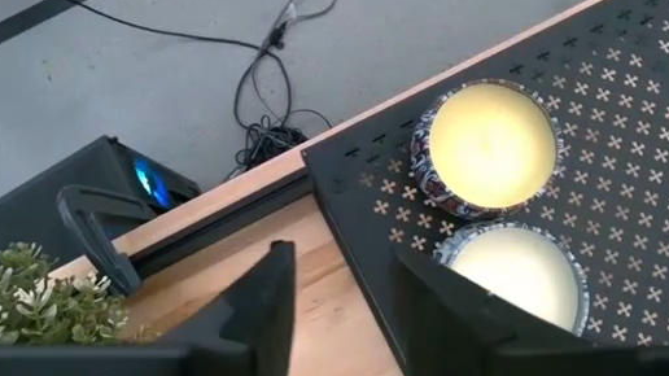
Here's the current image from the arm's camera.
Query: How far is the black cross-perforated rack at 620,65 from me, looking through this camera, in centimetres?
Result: 21.5 centimetres
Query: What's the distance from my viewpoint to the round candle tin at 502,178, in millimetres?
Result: 177 millimetres
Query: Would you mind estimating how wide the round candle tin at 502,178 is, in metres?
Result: 0.062 metres
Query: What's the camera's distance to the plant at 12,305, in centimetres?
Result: 20.1 centimetres
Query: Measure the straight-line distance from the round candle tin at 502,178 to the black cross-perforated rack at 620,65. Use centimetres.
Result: 10.7 centimetres
